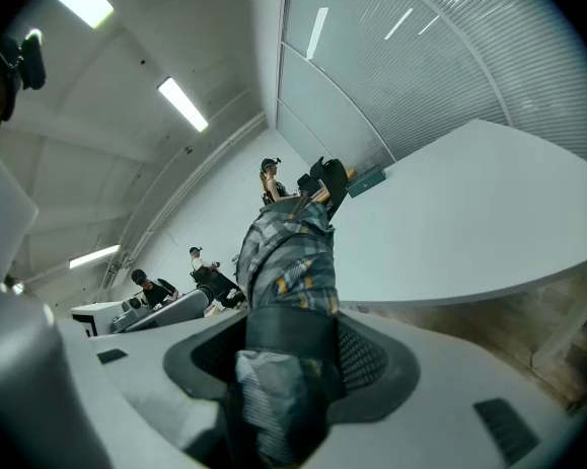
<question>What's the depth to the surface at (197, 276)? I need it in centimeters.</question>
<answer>223.9</answer>
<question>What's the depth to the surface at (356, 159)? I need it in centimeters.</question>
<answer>180.5</answer>
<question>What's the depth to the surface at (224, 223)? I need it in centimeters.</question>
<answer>329.0</answer>
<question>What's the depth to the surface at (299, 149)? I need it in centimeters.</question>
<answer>291.9</answer>
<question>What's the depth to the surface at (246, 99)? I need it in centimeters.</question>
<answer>249.9</answer>
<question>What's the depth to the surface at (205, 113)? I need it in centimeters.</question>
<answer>241.9</answer>
